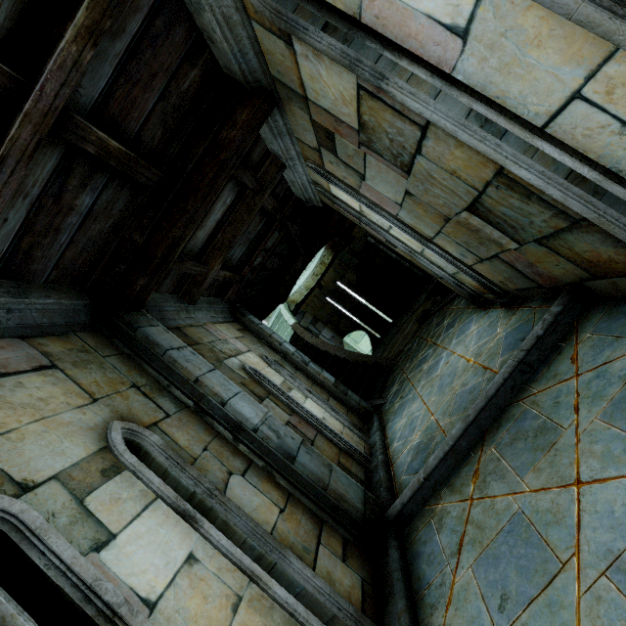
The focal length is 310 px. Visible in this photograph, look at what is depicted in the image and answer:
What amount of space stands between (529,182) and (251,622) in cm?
324

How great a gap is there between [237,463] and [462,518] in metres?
2.00

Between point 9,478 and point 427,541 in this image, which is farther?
point 427,541

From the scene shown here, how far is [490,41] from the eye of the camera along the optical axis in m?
1.49

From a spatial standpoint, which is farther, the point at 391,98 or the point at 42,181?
the point at 42,181

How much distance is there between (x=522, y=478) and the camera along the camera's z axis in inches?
90.6

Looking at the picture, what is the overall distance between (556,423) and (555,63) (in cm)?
231

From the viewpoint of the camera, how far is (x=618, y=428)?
1.91 metres

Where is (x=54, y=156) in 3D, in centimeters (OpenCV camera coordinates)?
(-209, -127, 253)

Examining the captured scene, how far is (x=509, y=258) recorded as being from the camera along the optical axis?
340 cm

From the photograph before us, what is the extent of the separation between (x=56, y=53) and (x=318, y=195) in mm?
4894

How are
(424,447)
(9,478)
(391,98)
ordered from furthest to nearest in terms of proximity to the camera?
1. (424,447)
2. (391,98)
3. (9,478)

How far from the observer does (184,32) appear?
2781mm

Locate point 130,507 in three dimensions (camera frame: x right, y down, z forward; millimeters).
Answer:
(-1146, 1219, 1966)

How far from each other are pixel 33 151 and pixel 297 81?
223 centimetres

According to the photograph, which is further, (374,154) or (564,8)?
(374,154)

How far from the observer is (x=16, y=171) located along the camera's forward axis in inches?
83.4

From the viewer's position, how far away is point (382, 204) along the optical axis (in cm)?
446

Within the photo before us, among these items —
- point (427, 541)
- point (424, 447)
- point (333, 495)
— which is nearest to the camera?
point (427, 541)

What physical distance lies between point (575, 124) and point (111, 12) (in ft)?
9.33

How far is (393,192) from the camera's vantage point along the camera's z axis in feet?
12.5

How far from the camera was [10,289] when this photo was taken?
2.76m

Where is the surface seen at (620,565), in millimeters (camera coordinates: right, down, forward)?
(1444, 1186, 1469)
